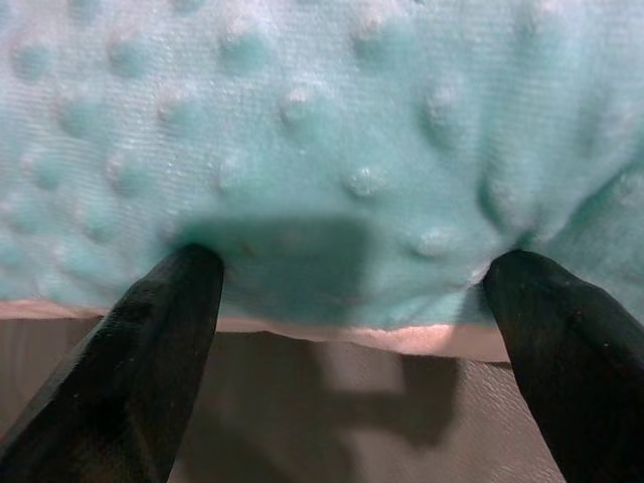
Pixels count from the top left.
Question: Say which is more distant from the camera: the point at (83, 389) or the point at (629, 213).
Answer: The point at (629, 213)

Question: How far is the point at (389, 142) from me, looking through this camera in mm?
Answer: 76 millimeters

Question: How much distance lies between the point at (187, 342) and the point at (389, 142), point to point in mm?
Answer: 55 millimeters

Question: How far is it from the point at (629, 213) over to the point at (430, 15) in mm?
Answer: 54 millimeters

Question: Camera distance of the point at (430, 15) in mm?
Answer: 66 millimeters

Question: Work out how far the point at (629, 54) is from the camera's viewpoint. (in mm)
Answer: 64 millimeters

